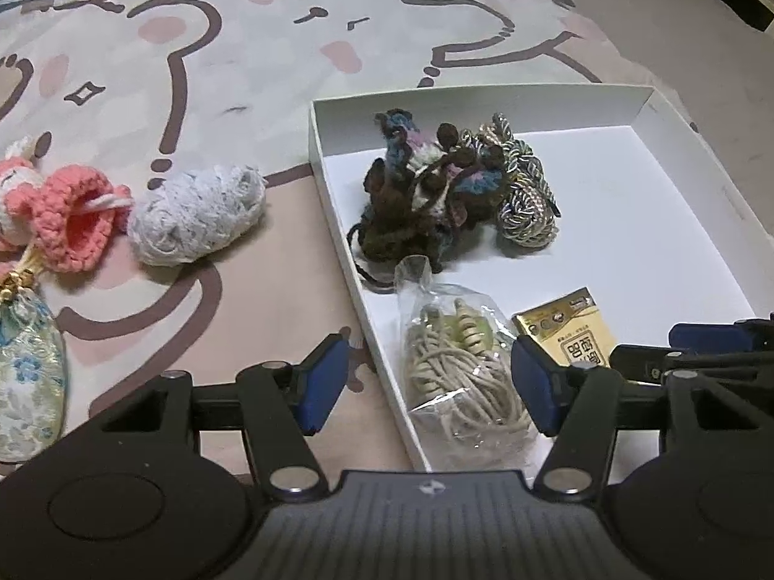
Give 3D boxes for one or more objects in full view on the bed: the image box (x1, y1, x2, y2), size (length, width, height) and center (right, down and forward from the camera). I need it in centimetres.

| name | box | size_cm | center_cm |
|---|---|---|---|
| white yarn ball | [127, 166, 265, 266] | [7.8, 3.7, 4.0] | [-10.2, -3.4, 23.5] |

